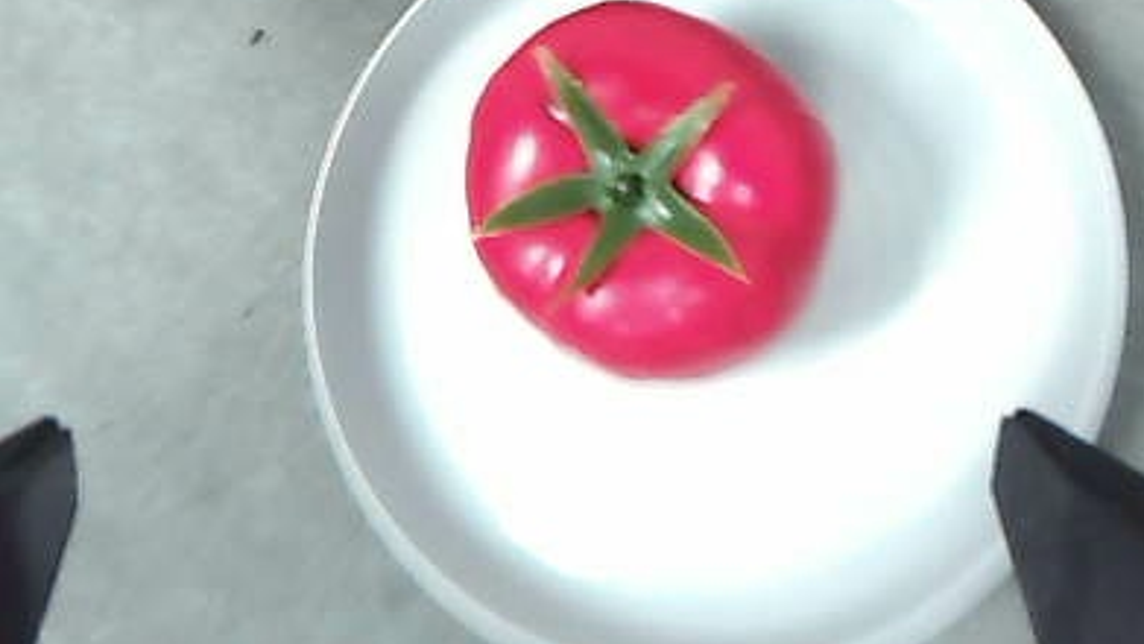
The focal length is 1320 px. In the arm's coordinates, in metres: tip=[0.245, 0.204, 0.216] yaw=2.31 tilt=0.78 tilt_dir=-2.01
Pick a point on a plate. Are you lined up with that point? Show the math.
Plate: pixel (893, 496)
Going straight down, the gripper lands at: (829, 543)
Gap right in the image ≈ 0.014 m
Gap up in the image ≈ 0.009 m
Image right, in the arm's axes = (cos(yaw), sin(yaw)) = (cos(2.31), sin(2.31)) = (-0.674, 0.739)
Image up, in the arm's axes = (-sin(yaw), cos(yaw)) = (-0.739, -0.674)
Move = gap right × image right + gap up × image up = 0.014 × (-0.674, 0.739) + 0.009 × (-0.739, -0.674) = (-0.016, 0.004) m
New position = tip + move = (0.245, 0.204) + (-0.016, 0.004) = (0.229, 0.208) m
Length of the move = √((-0.016)² + 0.004²) = 0.016 m
Lined up (within 0.02 m)? 0.016 < 0.02, so yes
